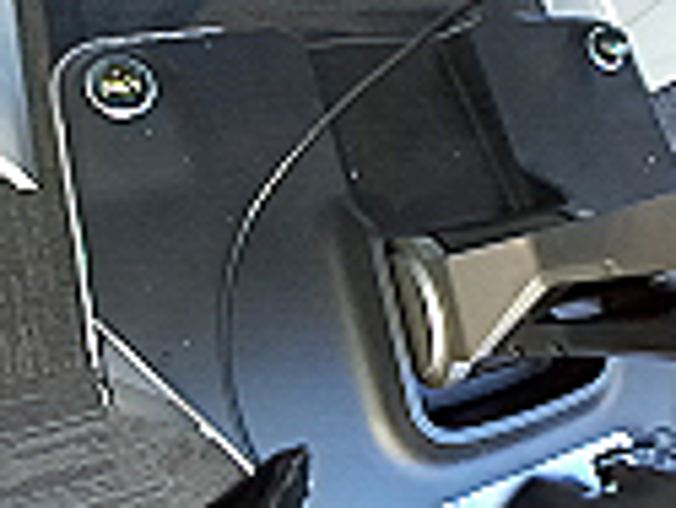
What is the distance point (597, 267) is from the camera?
9.12 inches

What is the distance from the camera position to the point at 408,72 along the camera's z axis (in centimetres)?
56.6

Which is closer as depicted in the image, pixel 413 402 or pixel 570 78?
pixel 413 402

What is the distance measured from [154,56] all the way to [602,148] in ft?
1.59

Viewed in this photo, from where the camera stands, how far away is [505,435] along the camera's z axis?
1.374ft

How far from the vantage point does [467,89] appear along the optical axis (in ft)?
1.85

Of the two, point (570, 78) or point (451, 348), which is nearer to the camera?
point (451, 348)

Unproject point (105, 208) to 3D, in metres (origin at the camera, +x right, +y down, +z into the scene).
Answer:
(-0.187, -0.037, 0.404)

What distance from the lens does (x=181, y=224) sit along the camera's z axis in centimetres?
41.4

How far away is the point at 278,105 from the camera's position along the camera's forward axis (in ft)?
1.53

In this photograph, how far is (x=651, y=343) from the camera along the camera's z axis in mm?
219

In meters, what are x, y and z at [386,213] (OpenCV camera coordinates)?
(0.049, -0.041, 0.487)

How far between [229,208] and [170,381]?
15.0 centimetres

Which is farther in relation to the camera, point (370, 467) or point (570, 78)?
point (570, 78)

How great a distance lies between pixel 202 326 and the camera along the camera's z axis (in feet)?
1.29

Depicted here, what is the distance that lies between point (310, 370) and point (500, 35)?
17.33 inches

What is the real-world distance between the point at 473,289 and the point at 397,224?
180 millimetres

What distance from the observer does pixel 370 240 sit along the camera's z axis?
0.41 meters

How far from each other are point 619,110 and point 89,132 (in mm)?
573

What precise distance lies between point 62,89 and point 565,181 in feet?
1.62

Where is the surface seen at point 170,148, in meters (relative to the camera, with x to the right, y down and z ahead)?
(-0.143, -0.091, 0.429)
